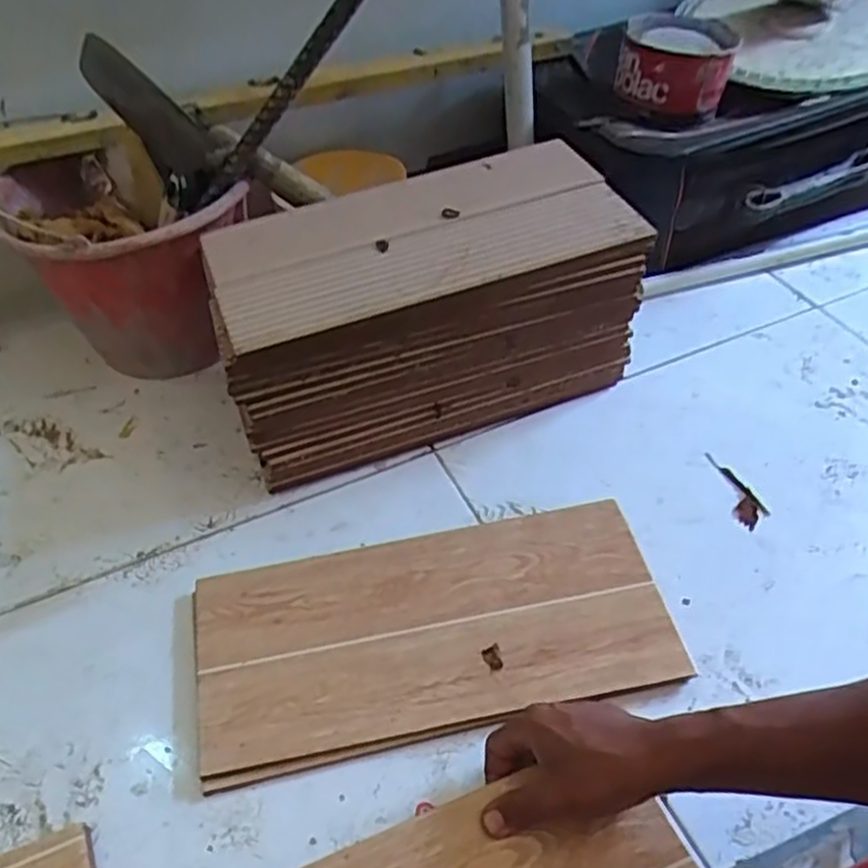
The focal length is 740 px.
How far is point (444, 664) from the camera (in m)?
0.628
